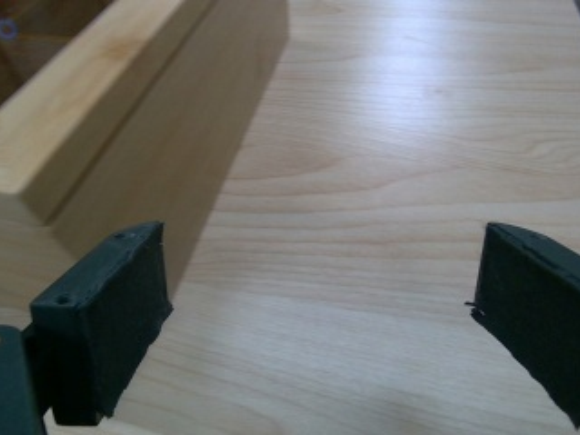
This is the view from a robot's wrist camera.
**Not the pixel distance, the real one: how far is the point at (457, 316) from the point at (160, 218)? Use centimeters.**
12.0 centimeters.

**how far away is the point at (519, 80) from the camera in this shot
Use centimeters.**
23.6 centimeters.

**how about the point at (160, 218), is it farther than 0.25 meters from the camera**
No.

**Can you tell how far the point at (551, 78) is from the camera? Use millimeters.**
235 millimeters.

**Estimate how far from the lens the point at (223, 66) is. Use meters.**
0.182 meters.

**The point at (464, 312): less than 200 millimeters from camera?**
Yes.

